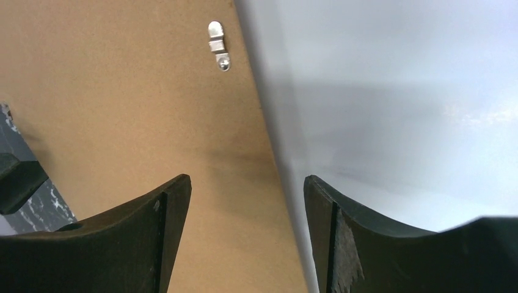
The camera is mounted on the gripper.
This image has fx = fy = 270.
Looking at this frame, should the TCP go left to align with the metal clip near (216, 33)? Write 1 for yes and 0 for no. Answer: 1
What forward advance puts the fingertips level with the metal clip near (216, 33)? (in m) Number only. Answer: 0.052
